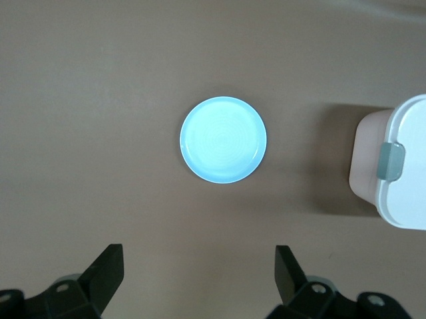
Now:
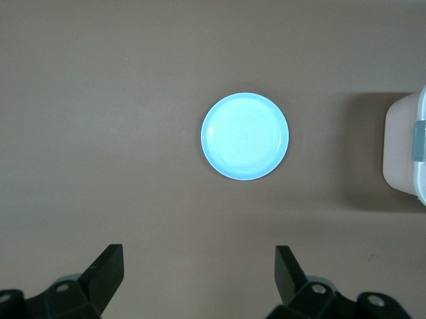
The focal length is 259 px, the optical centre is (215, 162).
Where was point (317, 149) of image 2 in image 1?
[292, 156]
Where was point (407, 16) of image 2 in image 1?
[384, 32]
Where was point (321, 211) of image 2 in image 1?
[291, 213]
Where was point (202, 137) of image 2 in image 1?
[181, 138]
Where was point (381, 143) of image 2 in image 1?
[350, 153]
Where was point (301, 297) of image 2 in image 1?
on the gripper
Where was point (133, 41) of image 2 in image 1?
[110, 31]
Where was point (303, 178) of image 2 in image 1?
[276, 182]
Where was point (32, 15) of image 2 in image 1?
out of view
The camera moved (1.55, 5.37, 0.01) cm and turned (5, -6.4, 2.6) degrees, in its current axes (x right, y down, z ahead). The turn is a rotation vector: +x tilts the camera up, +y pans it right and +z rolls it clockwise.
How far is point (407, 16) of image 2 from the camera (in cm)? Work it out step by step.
Same point in image 1: (384, 32)
Lens distortion: small
Without the rotation = (384, 32) rotated by (-5, 6.4, -2.6) degrees = (414, 42)
Disparity in y = 42 - 16 = 26 px
Pixels from centre = 42 - 162 = -120 px
Depth = (focal length · move down - pixels from centre · move ahead) / disparity = (259 · 5.37 - (-120) · 0.01) / 26 = (1390.83 - (-1.2)) / 26 = 1392.03 / 26 = 53.5 cm
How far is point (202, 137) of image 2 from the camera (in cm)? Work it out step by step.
Same point in image 1: (181, 138)
Lens distortion: small
Without the rotation = (181, 138) rotated by (-5, 6.4, -2.6) degrees = (210, 162)
Disparity in y = 162 - 137 = 25 px
Pixels from centre = 162 - 162 = 0 px
Depth = (focal length · move down - pixels from centre · move ahead) / disparity = (259 · 5.37 - 0 · 0.01) / 25 = (1390.83 - 0) / 25 = 1390.83 / 25 = 55.6 cm
